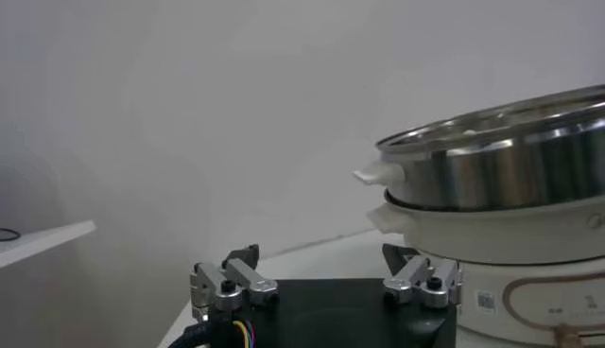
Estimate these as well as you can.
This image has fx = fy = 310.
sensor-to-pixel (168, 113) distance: 675 mm
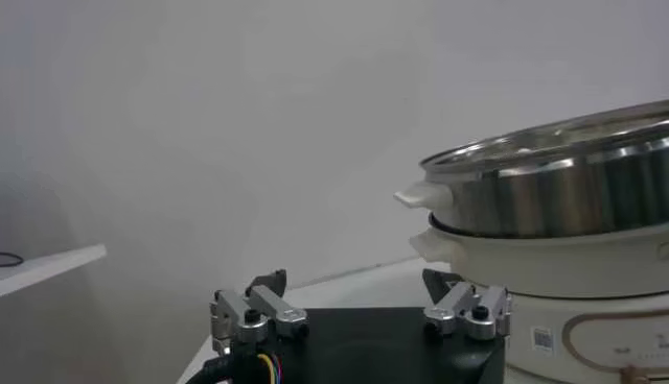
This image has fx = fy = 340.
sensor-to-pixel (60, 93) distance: 653 mm
